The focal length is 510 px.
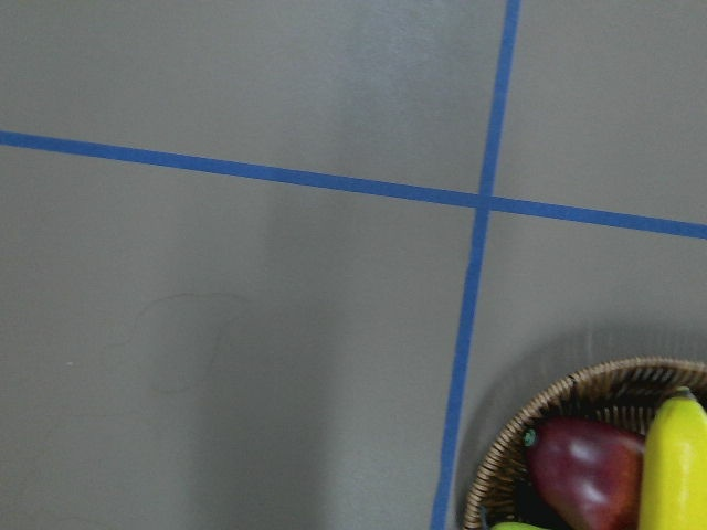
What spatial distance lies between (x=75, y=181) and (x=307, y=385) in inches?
8.76

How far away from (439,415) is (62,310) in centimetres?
27.5

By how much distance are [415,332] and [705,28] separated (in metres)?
0.307

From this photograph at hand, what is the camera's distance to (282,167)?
367 millimetres

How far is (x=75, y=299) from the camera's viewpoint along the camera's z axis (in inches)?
14.22

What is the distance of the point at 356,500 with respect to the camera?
1.145 ft

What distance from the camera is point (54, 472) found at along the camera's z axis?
0.352 metres

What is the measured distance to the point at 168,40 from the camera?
1.229ft

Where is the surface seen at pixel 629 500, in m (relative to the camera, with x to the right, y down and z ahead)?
(0.153, 0.132, 0.282)

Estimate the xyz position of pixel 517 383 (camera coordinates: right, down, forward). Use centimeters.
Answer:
(11.4, 8.4, 35.4)

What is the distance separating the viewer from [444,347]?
0.356 metres

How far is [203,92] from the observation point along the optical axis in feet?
1.218

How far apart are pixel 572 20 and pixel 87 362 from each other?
42.7 centimetres

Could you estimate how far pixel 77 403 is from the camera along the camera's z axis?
356mm

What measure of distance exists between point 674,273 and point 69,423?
0.437m

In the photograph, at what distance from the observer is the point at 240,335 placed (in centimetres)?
35.8

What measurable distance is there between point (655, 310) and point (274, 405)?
274 mm

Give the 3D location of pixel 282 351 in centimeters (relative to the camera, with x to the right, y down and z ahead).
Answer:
(-5.0, 6.2, 35.7)
